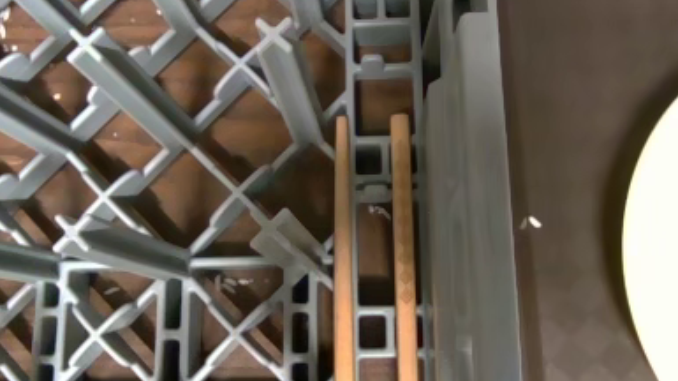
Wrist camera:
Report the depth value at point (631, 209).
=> 8.5 inches
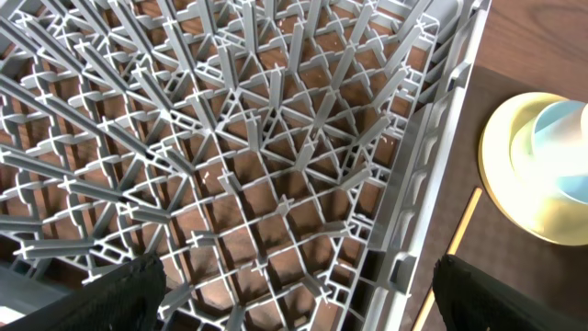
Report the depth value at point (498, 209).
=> 13.8 inches
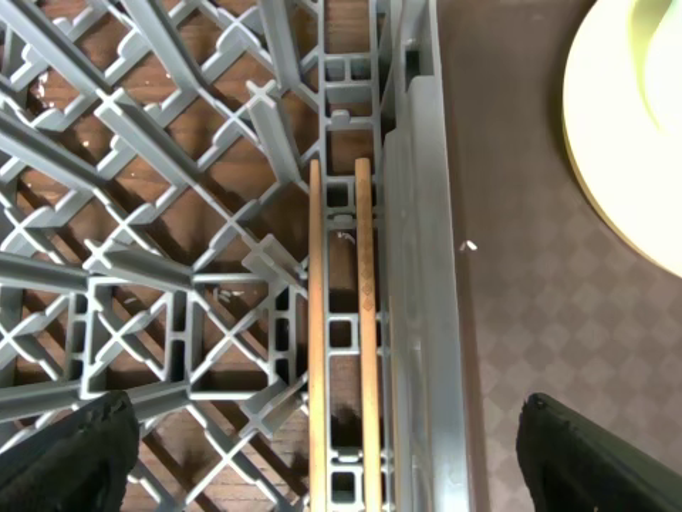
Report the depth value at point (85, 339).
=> 8.5 inches
